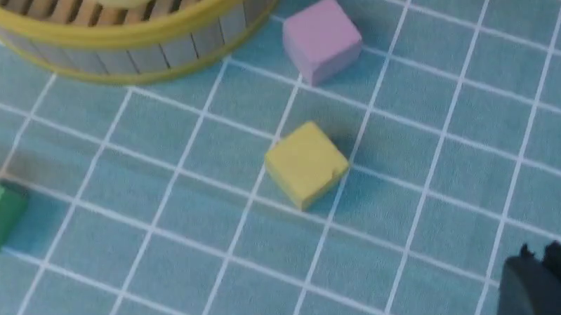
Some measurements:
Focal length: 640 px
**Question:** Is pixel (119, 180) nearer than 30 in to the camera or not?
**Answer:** Yes.

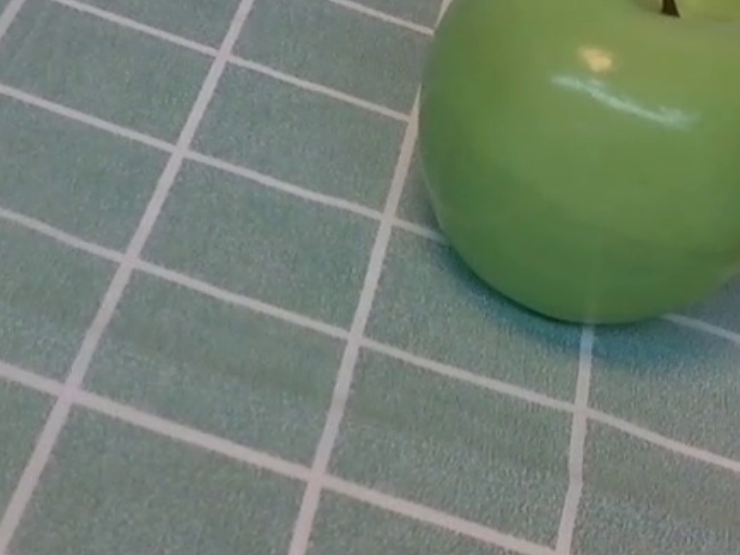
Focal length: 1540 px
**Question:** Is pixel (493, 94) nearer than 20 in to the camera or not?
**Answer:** Yes.

